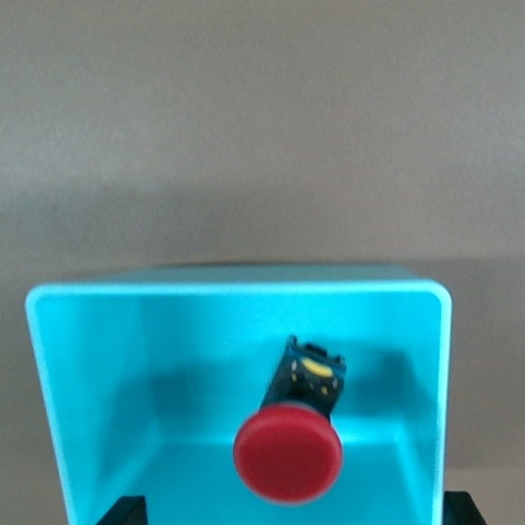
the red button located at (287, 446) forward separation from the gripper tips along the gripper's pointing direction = 9 millimeters.
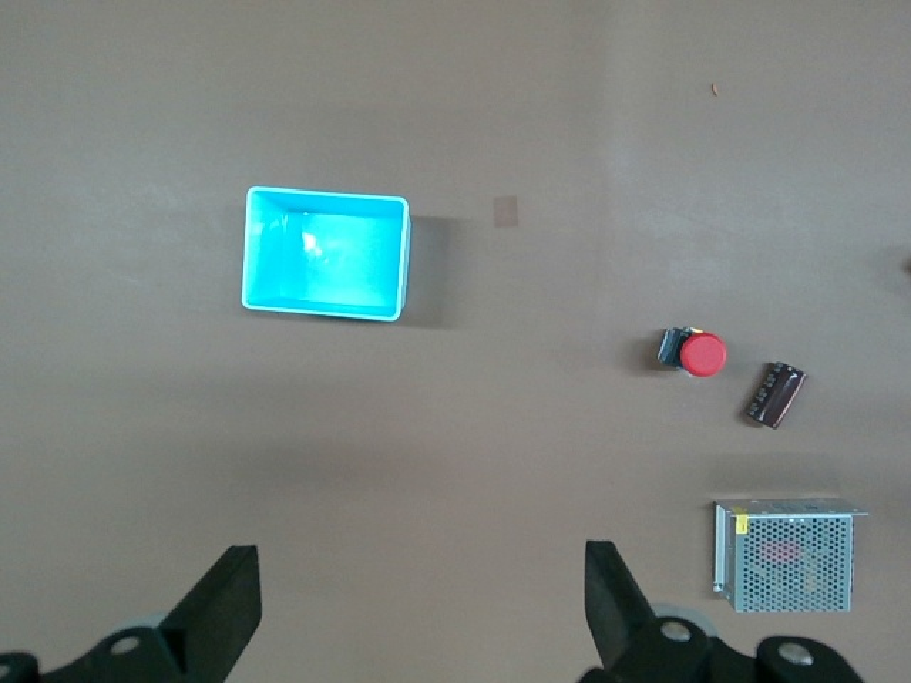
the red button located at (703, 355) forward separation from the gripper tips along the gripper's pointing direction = 312 millimeters.
